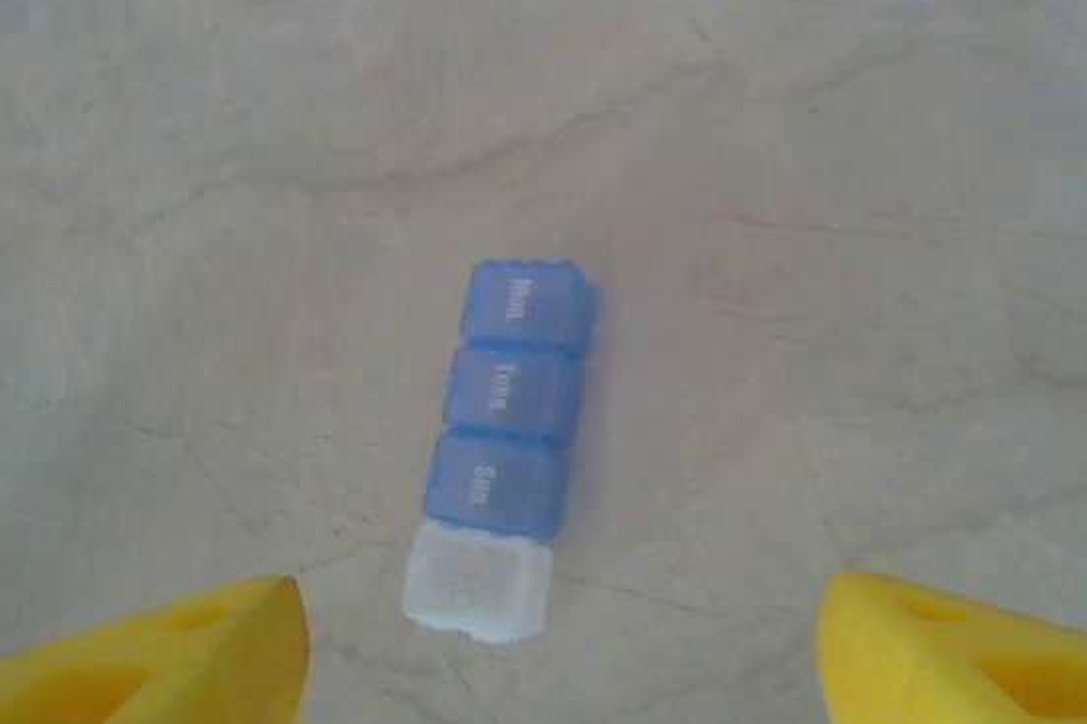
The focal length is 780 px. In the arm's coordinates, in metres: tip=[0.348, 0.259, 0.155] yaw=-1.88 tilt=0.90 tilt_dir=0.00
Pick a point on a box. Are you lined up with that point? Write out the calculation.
Box: pixel (500, 447)
Going straight down, the gripper lands at: (743, 626)
Gap right in the image ~ -0.064 m
Gap up in the image ~ 0.052 m
Image right, in the arm's axes = (cos(yaw), sin(yaw)) = (cos(-1.88), sin(-1.88)) = (-0.304, -0.953)
Image up, in the arm's axes = (-sin(yaw), cos(yaw)) = (0.953, -0.304)
Move = gap right * image right + gap up * image up = -0.064 * (-0.304, -0.953) + 0.052 * (0.953, -0.304) = (0.069, 0.045) m
New position = tip + move = (0.348, 0.259) + (0.069, 0.045) = (0.417, 0.304) m
Length of the move = sqrt(0.069**2 + 0.045**2) = 0.082 m
Lined up (within 0.02 m)? 0.082 >= 0.02, so no
